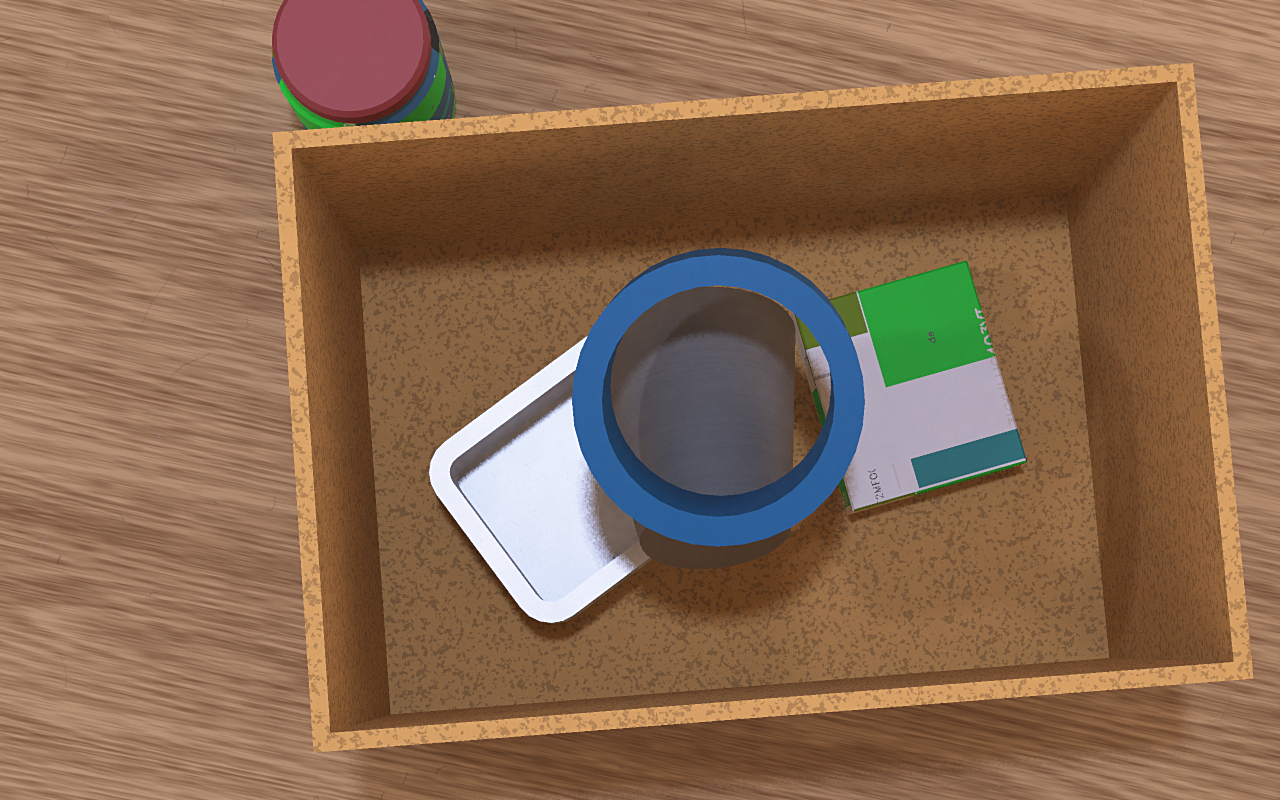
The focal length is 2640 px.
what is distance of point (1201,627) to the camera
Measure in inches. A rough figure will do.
35 in

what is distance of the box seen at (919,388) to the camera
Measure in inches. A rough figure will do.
41 in

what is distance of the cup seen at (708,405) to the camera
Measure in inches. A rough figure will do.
36 in

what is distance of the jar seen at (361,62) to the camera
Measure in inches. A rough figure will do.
38 in

